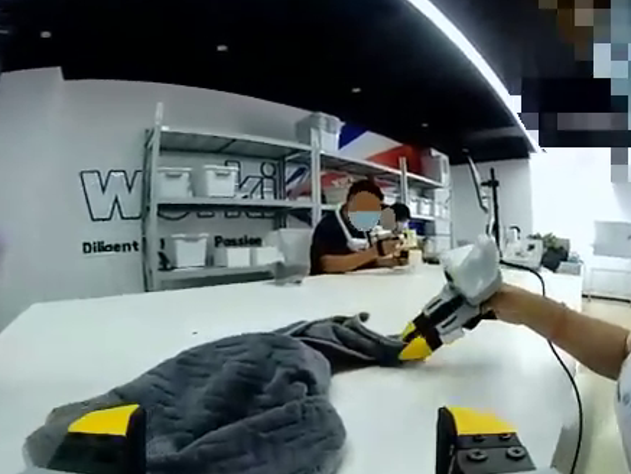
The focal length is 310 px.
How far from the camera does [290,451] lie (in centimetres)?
18.9

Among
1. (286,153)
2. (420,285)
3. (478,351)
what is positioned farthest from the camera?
(286,153)

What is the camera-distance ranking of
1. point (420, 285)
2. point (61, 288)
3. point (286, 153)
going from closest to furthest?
point (420, 285) → point (61, 288) → point (286, 153)

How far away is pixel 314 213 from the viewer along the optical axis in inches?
112.82

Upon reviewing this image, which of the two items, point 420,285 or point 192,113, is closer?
point 420,285

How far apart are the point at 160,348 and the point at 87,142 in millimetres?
2624

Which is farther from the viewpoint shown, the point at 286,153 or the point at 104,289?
the point at 286,153

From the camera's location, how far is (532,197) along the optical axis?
15.332ft

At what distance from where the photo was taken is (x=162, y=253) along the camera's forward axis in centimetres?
233.7

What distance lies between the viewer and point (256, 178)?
3.197 metres

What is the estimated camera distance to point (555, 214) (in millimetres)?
4323

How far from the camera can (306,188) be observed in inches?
140.25

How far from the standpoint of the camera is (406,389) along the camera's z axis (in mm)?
355

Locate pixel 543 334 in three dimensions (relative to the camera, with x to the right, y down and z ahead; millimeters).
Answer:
(342, 131, 342)

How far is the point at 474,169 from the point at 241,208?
2151 mm

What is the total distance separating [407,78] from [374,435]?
149.68 inches

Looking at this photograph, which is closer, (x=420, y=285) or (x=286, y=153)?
(x=420, y=285)

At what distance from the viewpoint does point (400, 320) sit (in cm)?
65.6

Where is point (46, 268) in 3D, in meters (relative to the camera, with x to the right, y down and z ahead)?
(-2.149, 0.172, 1.733)

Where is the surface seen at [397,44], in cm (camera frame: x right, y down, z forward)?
(84.0, -197.7, 257.3)

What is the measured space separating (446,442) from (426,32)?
10.603 ft

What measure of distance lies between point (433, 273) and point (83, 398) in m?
1.489

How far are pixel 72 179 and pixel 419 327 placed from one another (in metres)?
2.796
